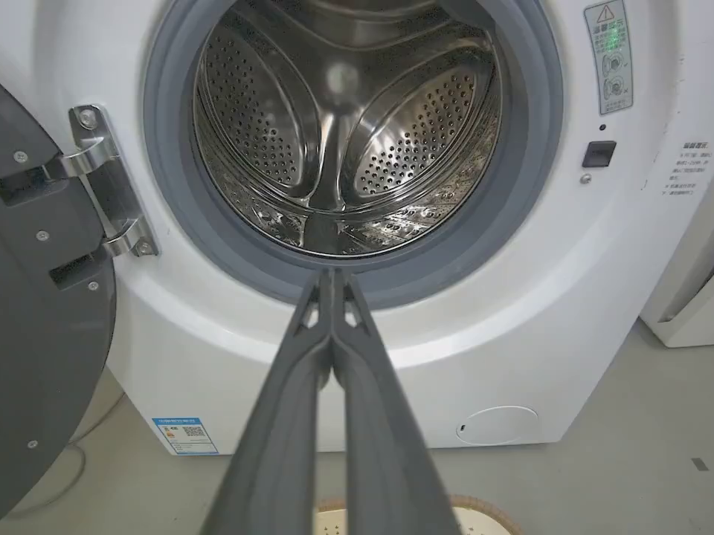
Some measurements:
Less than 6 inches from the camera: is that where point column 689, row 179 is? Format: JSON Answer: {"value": false}
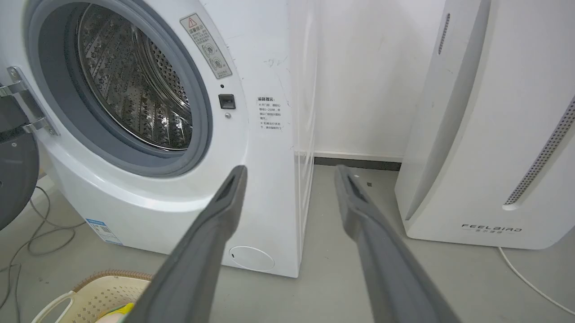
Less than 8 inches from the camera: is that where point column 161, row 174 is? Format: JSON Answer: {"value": false}
